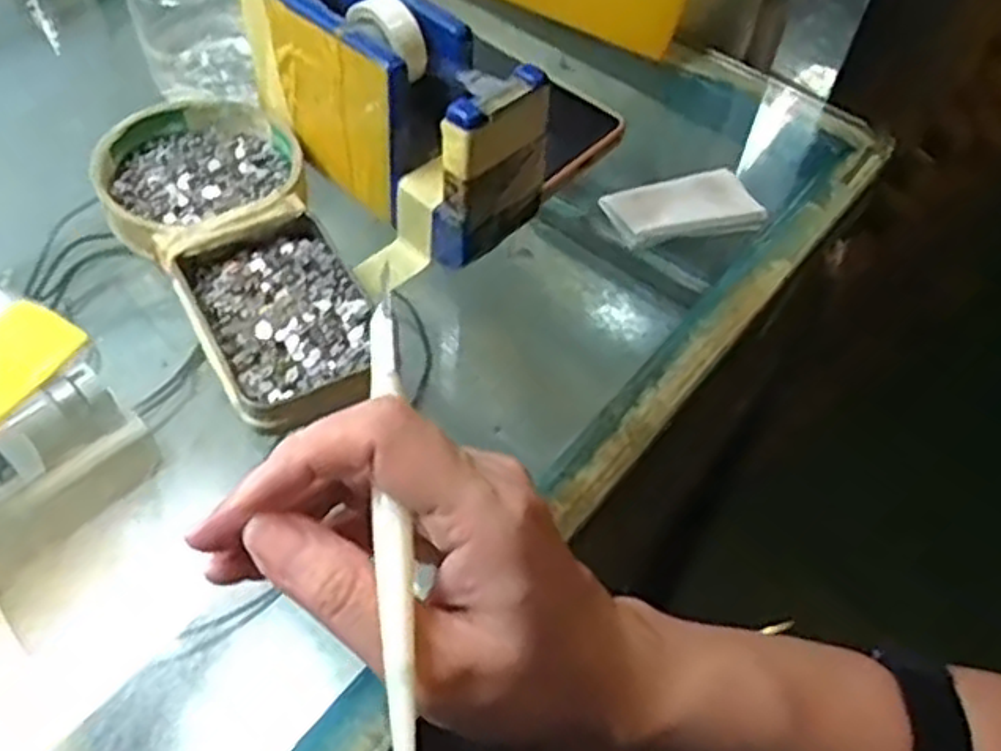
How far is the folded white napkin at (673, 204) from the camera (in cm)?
40.4
